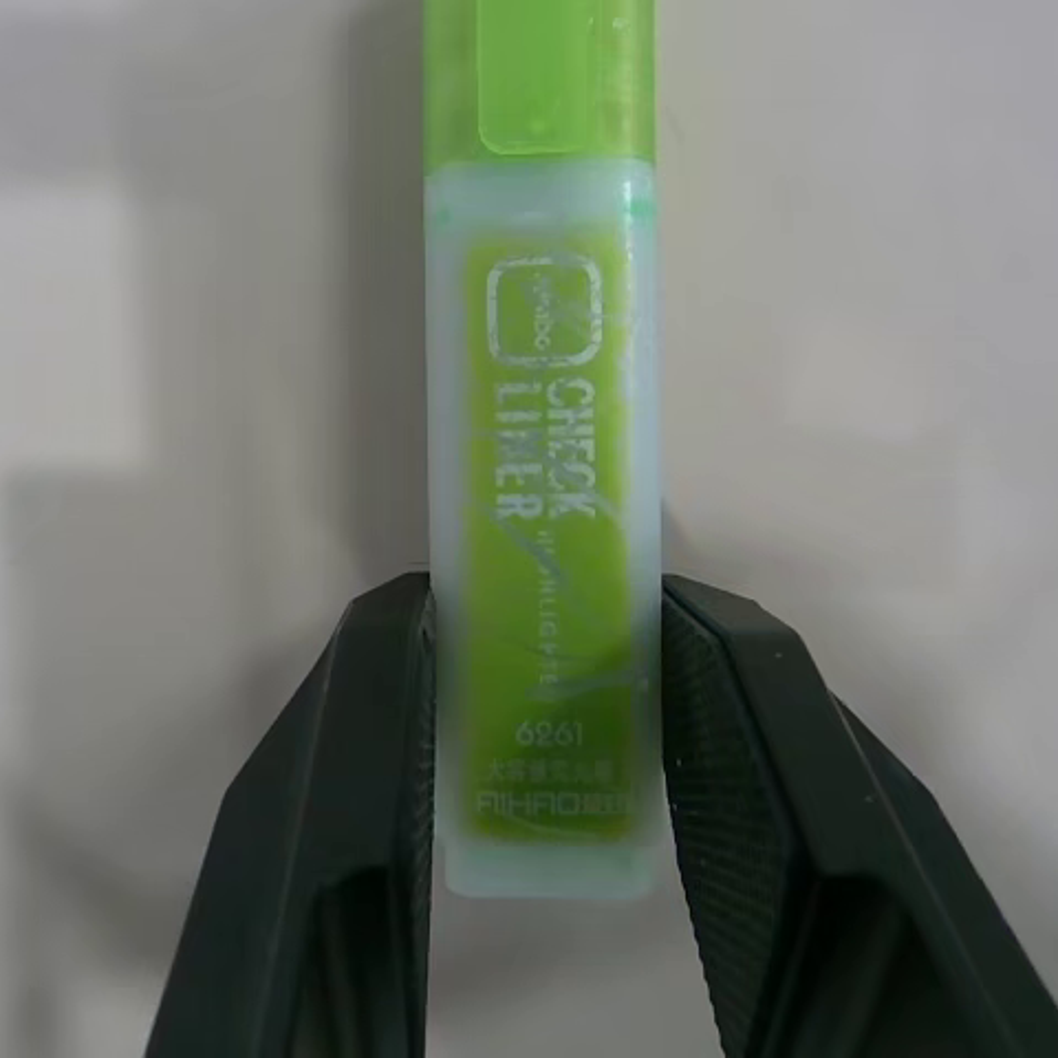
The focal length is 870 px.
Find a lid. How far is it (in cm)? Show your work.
Position in the image: (530, 78)
Endpoints: (426, 85), (653, 85)
Size in pixels = 653 - 426 = 227 px
Real size: about 2.2 cm
Depth = focal length * real size / size in pixels = 870 * 2.2 / 227 = 8.4 cm
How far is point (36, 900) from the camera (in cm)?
12.0
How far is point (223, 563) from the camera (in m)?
0.115
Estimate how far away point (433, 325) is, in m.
0.086
